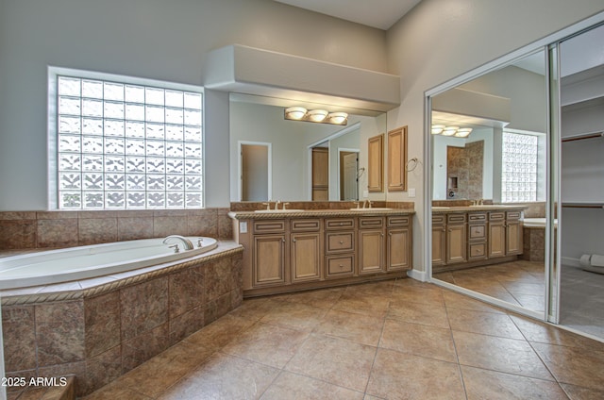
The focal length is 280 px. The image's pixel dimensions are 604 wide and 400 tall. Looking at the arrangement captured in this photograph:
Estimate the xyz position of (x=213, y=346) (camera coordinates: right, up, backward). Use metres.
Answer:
(-0.62, -1.02, -1.94)

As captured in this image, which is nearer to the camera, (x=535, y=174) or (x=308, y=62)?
(x=535, y=174)

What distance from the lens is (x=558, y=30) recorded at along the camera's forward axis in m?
2.09

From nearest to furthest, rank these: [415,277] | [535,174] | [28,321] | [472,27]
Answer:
[28,321] < [535,174] < [472,27] < [415,277]

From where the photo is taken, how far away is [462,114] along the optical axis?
3.04 m

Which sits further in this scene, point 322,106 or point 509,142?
point 322,106

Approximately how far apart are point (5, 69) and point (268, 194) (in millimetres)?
2668

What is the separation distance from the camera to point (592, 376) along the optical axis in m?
1.59

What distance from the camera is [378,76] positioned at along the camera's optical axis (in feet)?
11.7

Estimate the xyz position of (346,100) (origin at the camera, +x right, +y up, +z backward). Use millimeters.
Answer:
(570, 1267, -3543)

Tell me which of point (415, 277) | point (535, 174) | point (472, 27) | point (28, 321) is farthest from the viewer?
point (415, 277)

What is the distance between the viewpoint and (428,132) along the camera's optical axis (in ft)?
10.9

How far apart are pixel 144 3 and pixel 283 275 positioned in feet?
10.4

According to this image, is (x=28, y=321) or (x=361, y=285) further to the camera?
(x=361, y=285)

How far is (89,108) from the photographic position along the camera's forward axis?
9.30 ft

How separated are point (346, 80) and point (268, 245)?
7.24 feet

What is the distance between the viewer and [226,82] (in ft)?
9.76

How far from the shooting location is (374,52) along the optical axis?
3.91 meters

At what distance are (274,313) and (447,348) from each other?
4.51ft

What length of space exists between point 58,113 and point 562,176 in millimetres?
4476

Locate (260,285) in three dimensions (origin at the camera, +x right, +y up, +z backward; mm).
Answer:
(-418, -869, -2834)

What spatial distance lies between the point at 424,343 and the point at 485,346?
0.40 meters

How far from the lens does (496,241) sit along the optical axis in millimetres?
2896
